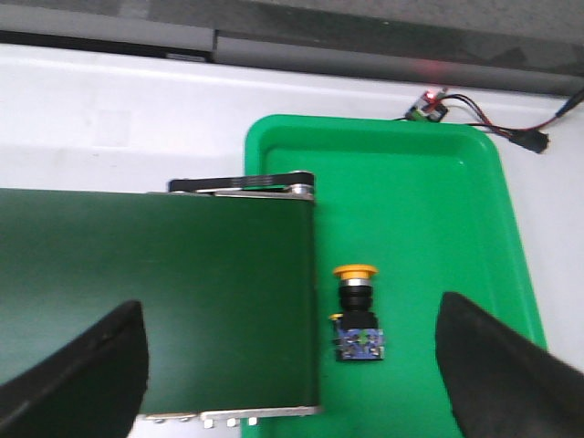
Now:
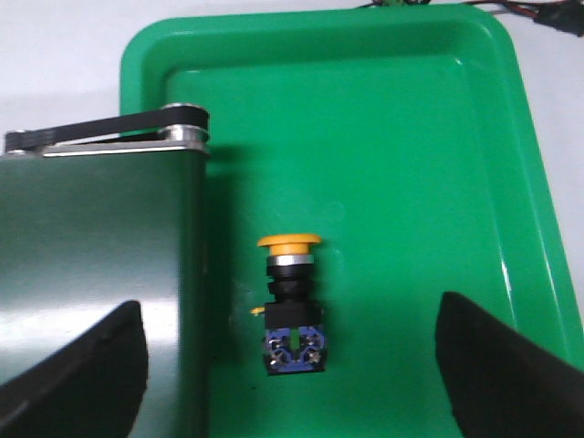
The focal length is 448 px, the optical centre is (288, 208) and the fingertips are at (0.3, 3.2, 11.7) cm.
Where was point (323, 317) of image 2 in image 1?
[379, 324]
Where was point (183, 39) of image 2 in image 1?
[285, 129]
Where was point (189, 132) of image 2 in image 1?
[305, 189]
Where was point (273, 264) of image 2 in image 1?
[345, 285]
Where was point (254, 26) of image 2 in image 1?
[329, 125]
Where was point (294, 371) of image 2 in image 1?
[363, 359]
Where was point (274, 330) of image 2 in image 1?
[347, 331]
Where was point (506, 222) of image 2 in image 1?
[495, 270]
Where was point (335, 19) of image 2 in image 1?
[381, 126]
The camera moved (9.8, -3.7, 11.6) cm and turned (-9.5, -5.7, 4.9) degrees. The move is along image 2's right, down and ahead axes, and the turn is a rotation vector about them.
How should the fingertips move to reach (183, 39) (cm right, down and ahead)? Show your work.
Same point in image 1: (285, 129)
Lens distortion: small
With the camera's turn undone = (285, 129) rotated by (9.5, 5.7, -4.9) degrees = (320, 48)
Shift in x = 320 - 183 = 137 px
Pixels from centre = 320 - 288 = 32 px
Depth = (focal length * move right - pixels from centre * move ahead) / shift = (448 * 9.8 - 32 * 11.6) / 137 = (4390.4 - 371.2) / 137 = 4019.2 / 137 = 29.3 cm
Right of the camera: about -6.8 cm
Down from the camera: about -10.9 cm
Offset = (right, down, depth) - fingertips = (-6.8, -10.9, 29.3) - (0.3, 3.2, 11.7) = (-7.1, -14.1, 17.6) cm
Between the fingers? no
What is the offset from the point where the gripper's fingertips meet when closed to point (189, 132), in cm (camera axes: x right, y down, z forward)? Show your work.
Same point in image 1: (305, 189)
Lens distortion: small
With the camera's turn undone = (305, 189) rotated by (9.5, 5.7, -4.9) degrees = (346, 109)
Shift in x = 346 - 189 = 157 px
Pixels from centre = 346 - 288 = 58 px
Depth = (focal length * move right - pixels from centre * move ahead) / shift = (448 * 9.8 - 58 * 11.6) / 157 = (4390.4 - 672.8) / 157 = 3717.6 / 157 = 23.7 cm
Right of the camera = (x - centre x) * depth / focal length = (189 - 288) * 23.7 / 448 = -5.2 cm
Down from the camera = (y - centre y) * depth / focal length = (132 - 208) * 23.7 / 448 = -4.0 cm
Offset = (right, down, depth) - fingertips = (-5.2, -4.0, 23.7) - (0.3, 3.2, 11.7) = (-5.5, -7.2, 12.0) cm
Between the fingers? no
